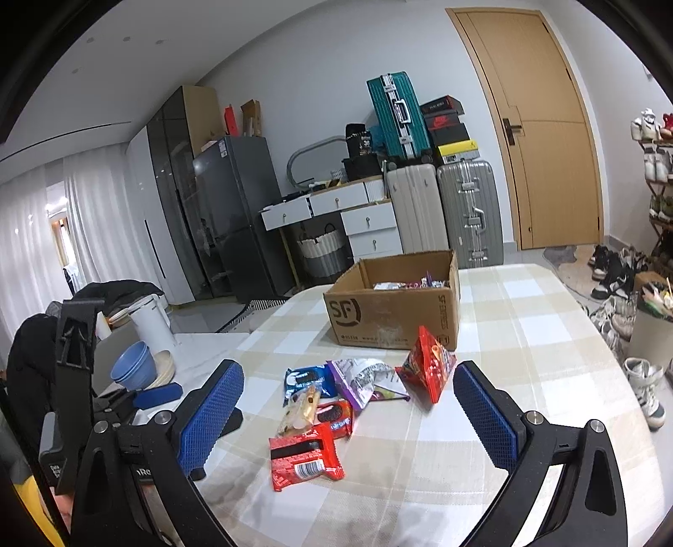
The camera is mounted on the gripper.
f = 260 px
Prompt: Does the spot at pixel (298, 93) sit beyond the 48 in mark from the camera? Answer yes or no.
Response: Yes

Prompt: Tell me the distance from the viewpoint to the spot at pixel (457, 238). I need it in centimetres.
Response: Around 145.7 cm.

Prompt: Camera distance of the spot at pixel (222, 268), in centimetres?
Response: The depth is 229.1 cm.

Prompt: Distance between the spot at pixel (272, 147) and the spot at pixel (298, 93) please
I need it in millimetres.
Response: 574 mm

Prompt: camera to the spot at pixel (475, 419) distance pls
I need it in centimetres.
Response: Roughly 8.3 cm from the viewpoint.

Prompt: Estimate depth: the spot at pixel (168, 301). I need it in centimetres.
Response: Somewhere near 287.8 cm.

